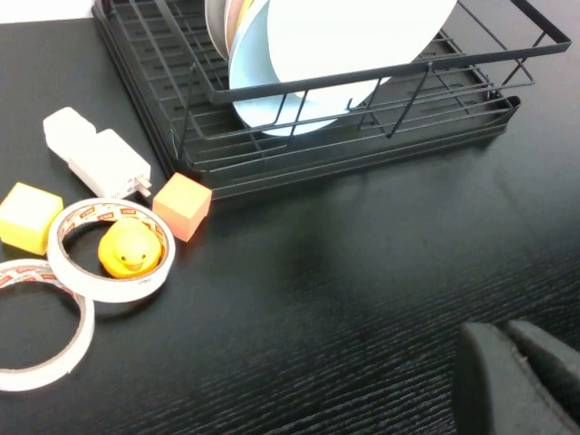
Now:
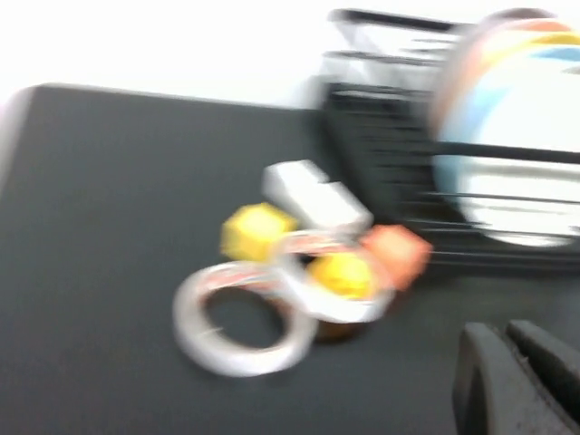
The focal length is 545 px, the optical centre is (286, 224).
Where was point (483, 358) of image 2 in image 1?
on the gripper
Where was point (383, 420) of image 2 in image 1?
[180, 394]
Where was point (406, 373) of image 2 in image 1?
[201, 335]
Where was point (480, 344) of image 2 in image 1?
on the gripper
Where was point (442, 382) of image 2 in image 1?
[236, 333]
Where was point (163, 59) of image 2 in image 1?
out of view
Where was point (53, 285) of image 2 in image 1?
out of view
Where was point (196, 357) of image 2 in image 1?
out of view
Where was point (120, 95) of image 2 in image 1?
out of view
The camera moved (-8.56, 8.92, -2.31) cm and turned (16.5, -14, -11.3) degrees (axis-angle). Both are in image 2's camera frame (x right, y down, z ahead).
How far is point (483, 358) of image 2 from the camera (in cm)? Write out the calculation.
Match in image 1: it moves with the camera, so can't triangulate
Depth ~ 9.4 cm
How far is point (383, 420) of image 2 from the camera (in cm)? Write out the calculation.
Match in image 1: (180, 394)
Lens distortion: small
With the camera's turn undone = (180, 394) rotated by (-16.5, 14, 11.3) degrees = (258, 566)
Parallax in y = 566 - 420 = 146 px
Pixels from centre = 566 - 224 = 342 px
Depth = (focal length * move down - pixels from centre * move ahead) / parallax = (545 * 8.92 - 342 * (-2.31)) / 146 = (4861.4 - (-790.02)) / 146 = 5651.42 / 146 = 38.7 cm
